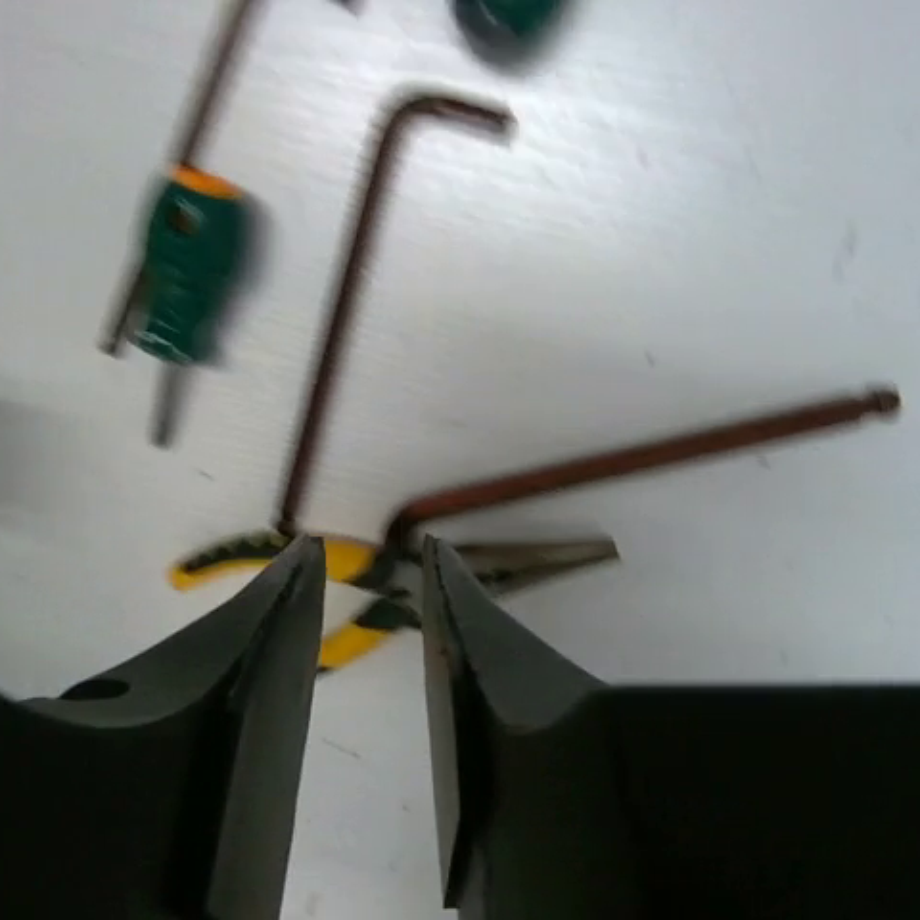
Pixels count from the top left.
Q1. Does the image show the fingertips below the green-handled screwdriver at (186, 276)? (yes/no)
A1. yes

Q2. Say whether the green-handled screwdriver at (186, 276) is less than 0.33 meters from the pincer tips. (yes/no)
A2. yes

